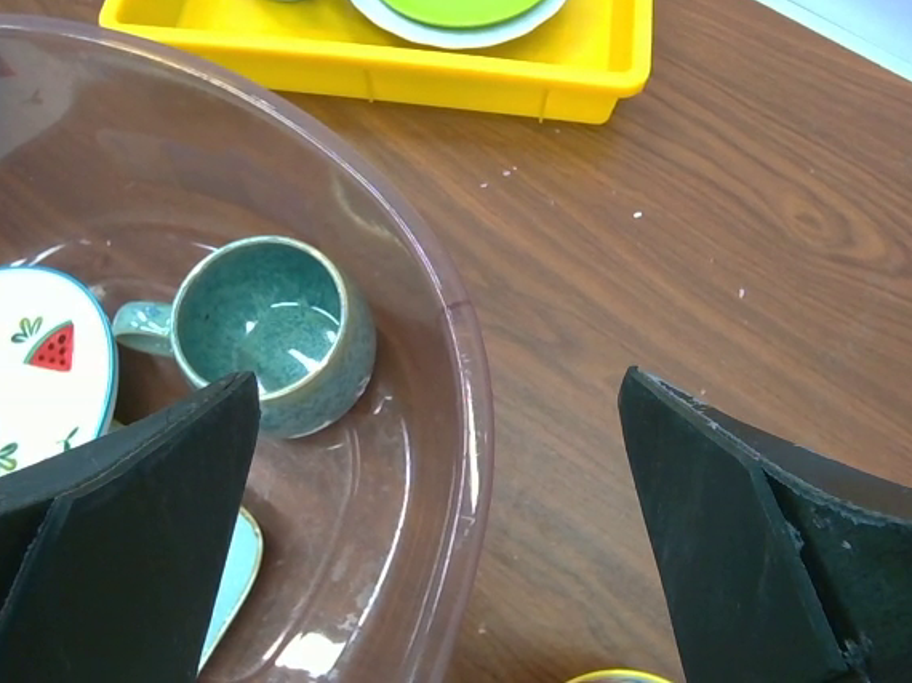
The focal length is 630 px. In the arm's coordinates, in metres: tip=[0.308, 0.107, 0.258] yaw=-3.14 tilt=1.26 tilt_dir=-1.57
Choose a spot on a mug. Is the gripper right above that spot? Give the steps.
Mug: at (264, 307)
Spot straight below the gripper: (443, 449)
Gap right in the image ≈ -0.115 m
Gap up in the image ≈ 0.111 m
Image right, in the arm's axes = (cos(yaw), sin(yaw)) = (cos(-3.14), sin(-3.14)) = (-1.000, -0.002)
Image up, in the arm's axes = (-sin(yaw), cos(yaw)) = (0.002, -1.000)
Move = gap right × image right + gap up × image up = -0.115 × (-1.000, -0.002) + 0.111 × (0.002, -1.000) = (0.115, -0.111) m
Target = tip + move = (0.308, 0.107) + (0.115, -0.111) = (0.423, -0.004) m
Length of the move = √(0.115² + (-0.111)²) = 0.160 m
Lined up (within 0.02 m)? 0.160 ≥ 0.02, so no
